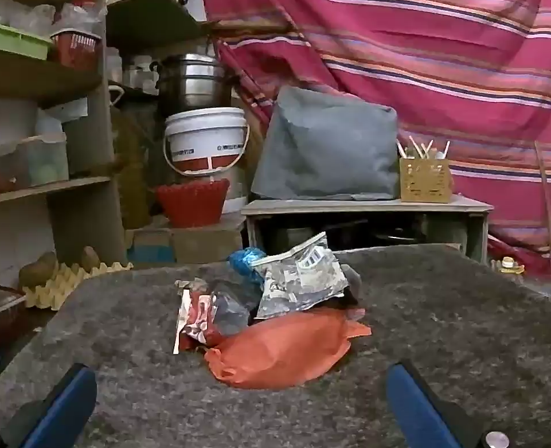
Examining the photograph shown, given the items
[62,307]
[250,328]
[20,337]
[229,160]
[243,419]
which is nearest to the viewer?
[243,419]

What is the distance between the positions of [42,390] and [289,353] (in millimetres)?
255

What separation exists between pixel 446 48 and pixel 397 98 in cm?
34.6

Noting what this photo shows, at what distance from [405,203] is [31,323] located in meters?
1.036

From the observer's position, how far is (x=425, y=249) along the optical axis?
2.210 feet

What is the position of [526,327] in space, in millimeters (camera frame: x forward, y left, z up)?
(335, -307, -111)

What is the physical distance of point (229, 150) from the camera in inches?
47.80

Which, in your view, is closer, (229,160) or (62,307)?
(62,307)

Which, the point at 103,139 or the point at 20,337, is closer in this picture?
the point at 20,337

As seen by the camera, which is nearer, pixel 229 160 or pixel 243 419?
pixel 243 419

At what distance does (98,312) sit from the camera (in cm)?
46.7

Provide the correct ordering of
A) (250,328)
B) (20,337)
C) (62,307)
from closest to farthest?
1. (250,328)
2. (62,307)
3. (20,337)

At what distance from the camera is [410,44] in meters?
1.253

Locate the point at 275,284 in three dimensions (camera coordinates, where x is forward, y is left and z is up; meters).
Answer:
(0.373, 0.000, -0.064)

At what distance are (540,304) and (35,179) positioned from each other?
1.009 metres

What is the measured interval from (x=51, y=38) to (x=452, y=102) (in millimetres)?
1403

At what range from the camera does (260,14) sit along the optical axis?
4.269 ft

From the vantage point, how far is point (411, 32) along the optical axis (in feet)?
4.030

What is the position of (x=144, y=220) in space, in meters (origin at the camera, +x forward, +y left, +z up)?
(1.140, 0.438, 0.018)

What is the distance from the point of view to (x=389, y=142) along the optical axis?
1.047 metres

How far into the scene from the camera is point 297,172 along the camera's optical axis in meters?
1.186

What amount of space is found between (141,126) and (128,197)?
0.325 meters

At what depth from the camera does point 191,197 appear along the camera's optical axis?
1.007 metres
